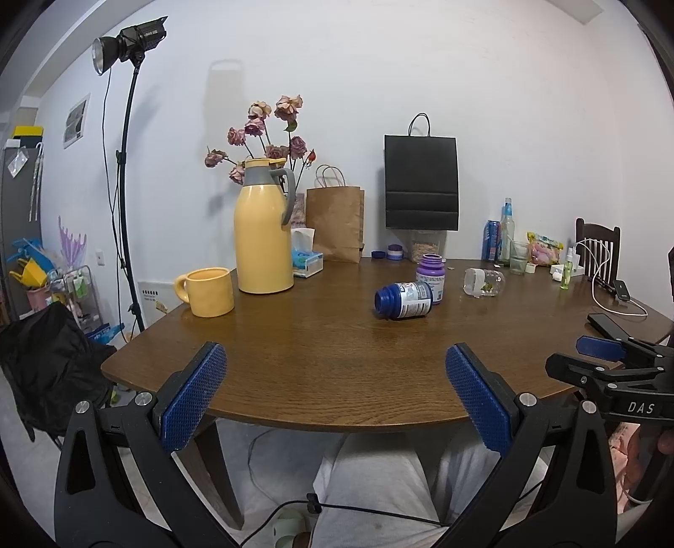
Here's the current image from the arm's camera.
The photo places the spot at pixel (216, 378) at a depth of 3.7 inches.
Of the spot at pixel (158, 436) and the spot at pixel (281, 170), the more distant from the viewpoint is the spot at pixel (281, 170).
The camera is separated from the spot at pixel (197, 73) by 32.6 inches.
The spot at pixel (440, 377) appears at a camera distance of 11.5 inches.
